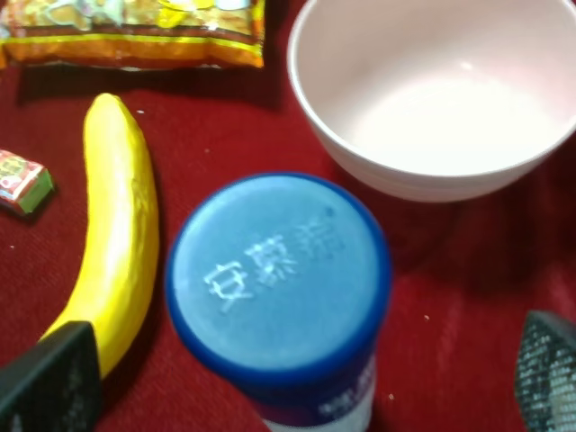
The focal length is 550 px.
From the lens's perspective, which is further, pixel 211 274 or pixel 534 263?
pixel 534 263

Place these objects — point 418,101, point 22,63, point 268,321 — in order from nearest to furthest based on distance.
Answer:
point 268,321 → point 418,101 → point 22,63

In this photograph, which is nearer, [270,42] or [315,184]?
[315,184]

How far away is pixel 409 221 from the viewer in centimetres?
30.0

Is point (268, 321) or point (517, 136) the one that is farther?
point (517, 136)

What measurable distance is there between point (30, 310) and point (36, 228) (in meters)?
0.05

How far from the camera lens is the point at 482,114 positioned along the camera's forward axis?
0.32 metres

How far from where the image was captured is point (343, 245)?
0.372 feet

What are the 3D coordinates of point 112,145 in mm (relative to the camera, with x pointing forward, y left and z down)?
(306, 99, -40)

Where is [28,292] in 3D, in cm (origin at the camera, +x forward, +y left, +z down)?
(30.6, 14.5, 4.2)

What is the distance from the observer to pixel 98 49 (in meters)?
0.35

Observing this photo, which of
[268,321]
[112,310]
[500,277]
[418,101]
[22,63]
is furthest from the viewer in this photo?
[22,63]

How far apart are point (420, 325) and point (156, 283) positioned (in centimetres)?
14.0

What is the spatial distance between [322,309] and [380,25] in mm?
253

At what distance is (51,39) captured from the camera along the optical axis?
345 mm

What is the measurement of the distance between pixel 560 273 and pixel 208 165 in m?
0.20

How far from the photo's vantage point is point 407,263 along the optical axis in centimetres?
28.9

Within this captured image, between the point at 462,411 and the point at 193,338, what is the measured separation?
188 millimetres

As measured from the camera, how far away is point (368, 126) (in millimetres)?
324

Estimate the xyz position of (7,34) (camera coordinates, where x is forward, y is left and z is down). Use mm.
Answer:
(346, 177, -114)

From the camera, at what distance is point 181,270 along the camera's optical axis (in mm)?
114

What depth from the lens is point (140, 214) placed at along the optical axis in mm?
287

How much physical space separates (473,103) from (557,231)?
0.09m
